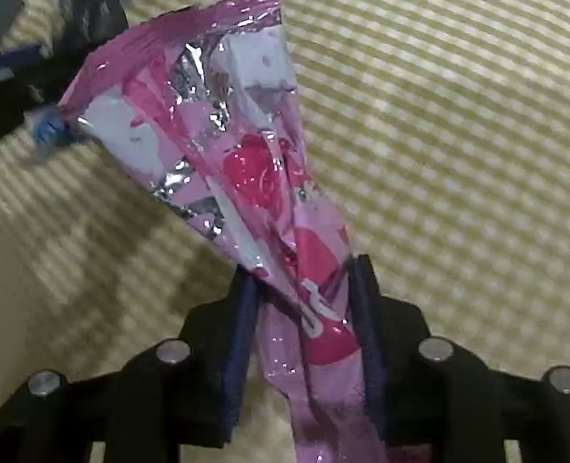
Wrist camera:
camera depth of the spot at pixel (505, 226): 17.5 cm
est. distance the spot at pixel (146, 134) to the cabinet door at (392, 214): not in frame
depth reading for the cloth at (519, 112): 17.9 cm
pink foil wrapper position in the image: (237, 154)
